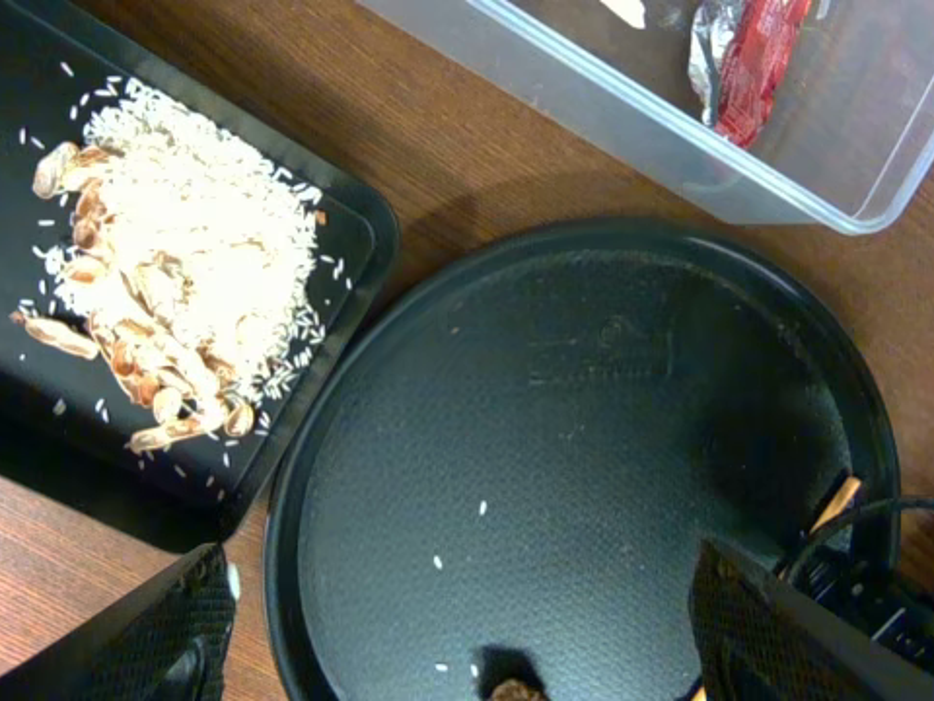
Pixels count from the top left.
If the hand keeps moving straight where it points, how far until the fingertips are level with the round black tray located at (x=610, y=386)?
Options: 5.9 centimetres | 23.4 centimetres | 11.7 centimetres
23.4 centimetres
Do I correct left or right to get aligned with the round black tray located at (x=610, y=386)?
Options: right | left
right
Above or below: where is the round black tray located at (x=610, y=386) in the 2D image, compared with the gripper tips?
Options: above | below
above
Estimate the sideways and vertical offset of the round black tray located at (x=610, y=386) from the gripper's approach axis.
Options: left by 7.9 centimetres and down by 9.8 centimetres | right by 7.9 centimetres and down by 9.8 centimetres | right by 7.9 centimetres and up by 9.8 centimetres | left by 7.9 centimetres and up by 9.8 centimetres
right by 7.9 centimetres and down by 9.8 centimetres
